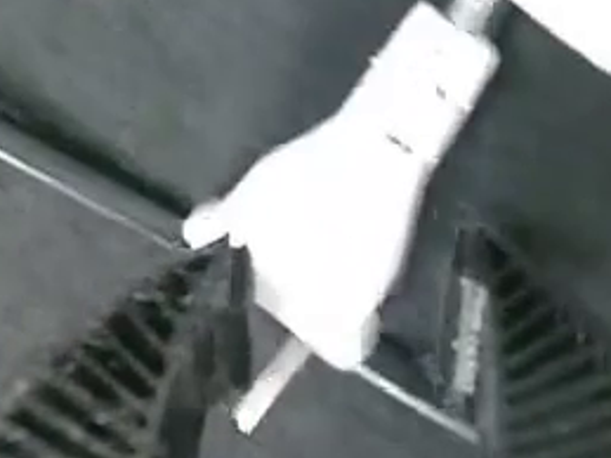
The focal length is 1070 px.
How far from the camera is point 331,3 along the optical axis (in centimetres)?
11.2

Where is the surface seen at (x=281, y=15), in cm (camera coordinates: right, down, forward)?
(-0.3, -2.3, 11.4)

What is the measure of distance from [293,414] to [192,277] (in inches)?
1.05

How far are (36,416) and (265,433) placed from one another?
43 mm

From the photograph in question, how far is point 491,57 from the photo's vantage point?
0.11 m

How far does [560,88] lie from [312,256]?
3.2 centimetres

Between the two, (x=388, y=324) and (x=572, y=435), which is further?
(x=388, y=324)

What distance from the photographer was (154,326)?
11.3cm

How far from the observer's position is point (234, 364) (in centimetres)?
12.3

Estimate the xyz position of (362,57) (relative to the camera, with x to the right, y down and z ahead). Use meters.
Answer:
(0.006, -0.018, 0.114)

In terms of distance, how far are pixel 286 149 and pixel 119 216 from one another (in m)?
0.02

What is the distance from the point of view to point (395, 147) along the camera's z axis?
11.2 centimetres

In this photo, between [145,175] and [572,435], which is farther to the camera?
[145,175]

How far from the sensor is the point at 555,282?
0.11m

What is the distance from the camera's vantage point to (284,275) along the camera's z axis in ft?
0.39

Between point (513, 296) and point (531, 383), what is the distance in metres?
0.01

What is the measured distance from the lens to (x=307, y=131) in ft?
0.39

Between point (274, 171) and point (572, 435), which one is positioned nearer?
point (572, 435)

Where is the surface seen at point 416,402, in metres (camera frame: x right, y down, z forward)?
(0.013, 0.021, 0.133)

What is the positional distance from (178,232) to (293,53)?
27 mm

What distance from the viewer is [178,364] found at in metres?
0.11
